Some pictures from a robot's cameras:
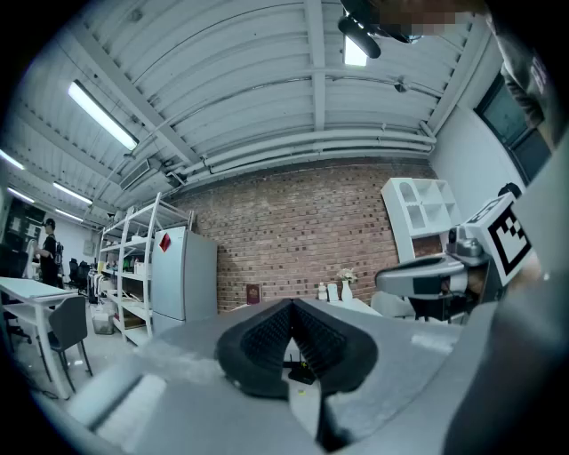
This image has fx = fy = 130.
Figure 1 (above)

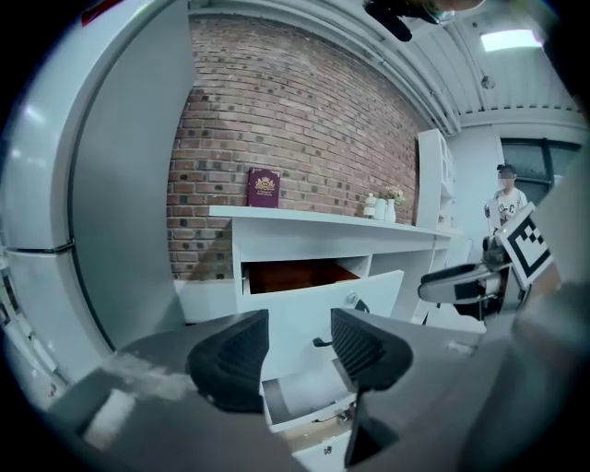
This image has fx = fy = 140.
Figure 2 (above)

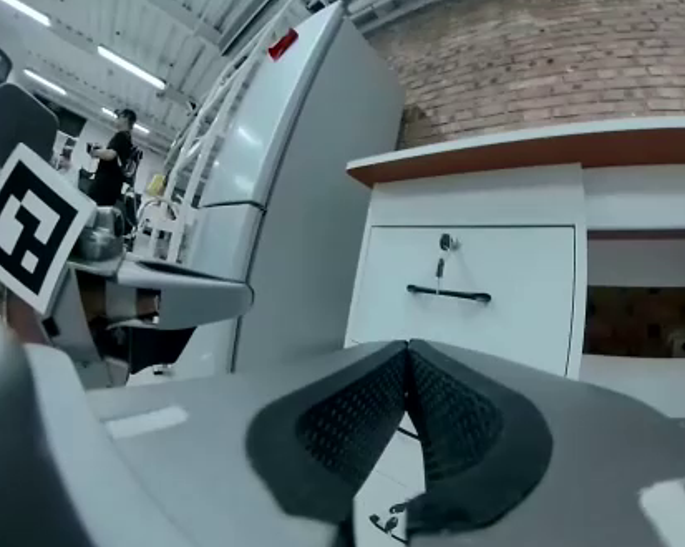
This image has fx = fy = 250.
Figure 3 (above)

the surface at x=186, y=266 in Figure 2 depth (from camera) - 0.63m
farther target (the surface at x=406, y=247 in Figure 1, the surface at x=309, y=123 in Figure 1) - the surface at x=309, y=123 in Figure 1
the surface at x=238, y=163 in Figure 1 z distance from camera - 1.61m
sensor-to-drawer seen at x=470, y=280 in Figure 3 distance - 0.28m
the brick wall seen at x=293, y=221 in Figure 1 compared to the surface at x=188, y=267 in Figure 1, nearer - the surface at x=188, y=267 in Figure 1
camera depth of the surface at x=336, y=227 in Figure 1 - 1.44m
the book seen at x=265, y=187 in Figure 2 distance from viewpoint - 0.67m
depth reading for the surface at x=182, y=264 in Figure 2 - 0.62m
